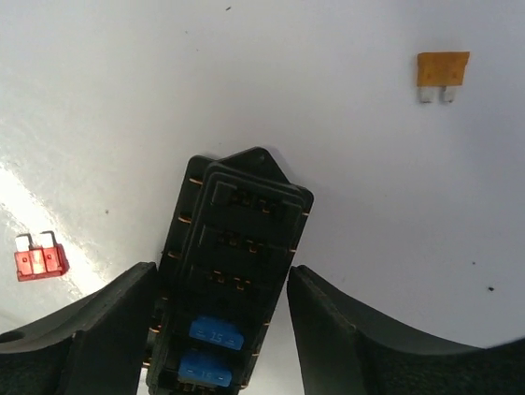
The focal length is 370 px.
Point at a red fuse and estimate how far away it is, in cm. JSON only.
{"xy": [39, 260], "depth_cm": 15.1}
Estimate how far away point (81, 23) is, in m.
0.14
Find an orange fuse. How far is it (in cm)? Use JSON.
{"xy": [443, 70], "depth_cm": 14.3}
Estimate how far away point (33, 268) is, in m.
0.15
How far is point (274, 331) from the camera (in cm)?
16.8
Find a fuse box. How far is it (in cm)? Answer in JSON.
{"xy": [228, 290], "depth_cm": 13.7}
